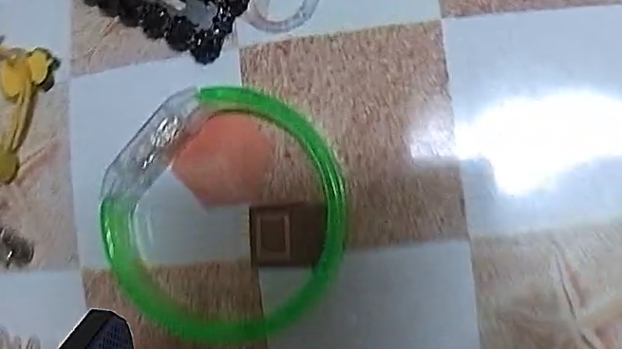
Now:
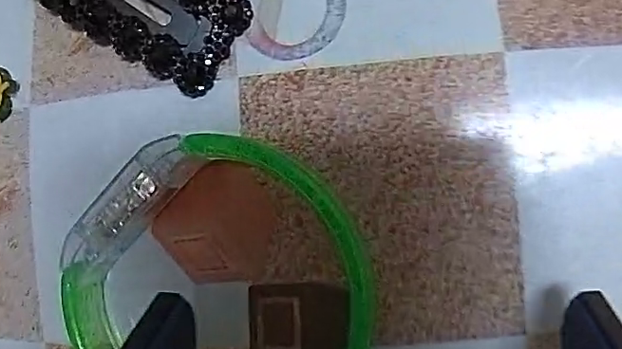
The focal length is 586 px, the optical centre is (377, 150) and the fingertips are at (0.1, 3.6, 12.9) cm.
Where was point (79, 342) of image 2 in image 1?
[114, 264]
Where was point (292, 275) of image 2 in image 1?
[283, 197]
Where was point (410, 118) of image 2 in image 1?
[370, 72]
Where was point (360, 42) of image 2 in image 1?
[331, 16]
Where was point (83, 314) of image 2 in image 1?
[117, 239]
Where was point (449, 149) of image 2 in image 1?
[401, 94]
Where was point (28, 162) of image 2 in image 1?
[68, 122]
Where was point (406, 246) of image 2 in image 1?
[370, 169]
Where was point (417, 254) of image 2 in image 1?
[378, 175]
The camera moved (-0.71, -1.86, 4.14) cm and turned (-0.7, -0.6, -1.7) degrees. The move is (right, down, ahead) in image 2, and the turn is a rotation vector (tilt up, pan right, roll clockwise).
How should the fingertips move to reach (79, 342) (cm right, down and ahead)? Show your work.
In image 1: (114, 264)
Lens distortion: too large to triangulate
Depth by eye ≈ 12.9 cm
Right of the camera ≈ -7.6 cm
Down from the camera ≈ 4.9 cm
Offset = (right, down, depth) - fingertips = (-7.6, 4.9, 12.9) - (0.1, 3.6, 12.9) = (-7.7, 1.3, 0.0) cm
Between the fingers? no
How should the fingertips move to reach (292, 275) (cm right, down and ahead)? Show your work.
In image 1: (283, 197)
Lens distortion: small
With the camera's turn undone = (283, 197) rotated by (0.7, 0.6, 1.7) degrees = (288, 187)
Parallax in y = 187 - 275 = -88 px
Pixels from centre = 187 - 150 = 37 px
Depth = (focal length * move down - pixels from centre * move ahead) / parallax = (586 * (-1.86) - 37 * 4.14) / (-88) = (-1089.96 - 153.18) / (-88) = -1243.14 / (-88) = 14.1 cm
Right of the camera = (x - centre x) * depth / focal length = (292 - 377) * 14.1 / 586 = -2.0 cm
Down from the camera = (y - centre y) * depth / focal length = (275 - 150) * 14.1 / 586 = 3.0 cm
Offset = (right, down, depth) - fingertips = (-2.0, 3.0, 14.1) - (0.1, 3.6, 12.9) = (-2.1, -0.6, 1.2) cm
Between the fingers? maybe
